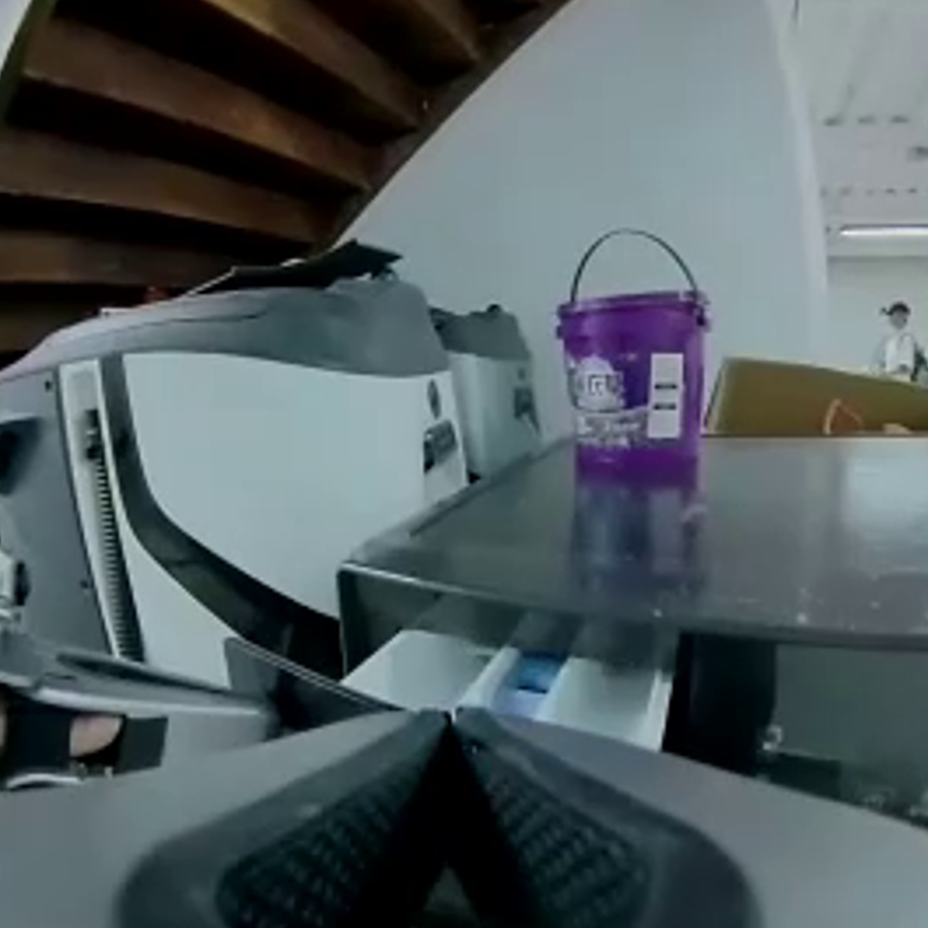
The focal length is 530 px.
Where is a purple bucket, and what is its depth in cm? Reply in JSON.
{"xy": [628, 348], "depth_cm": 49.6}
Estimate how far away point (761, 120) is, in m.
1.316
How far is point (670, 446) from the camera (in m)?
0.515
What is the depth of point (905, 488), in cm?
36.9
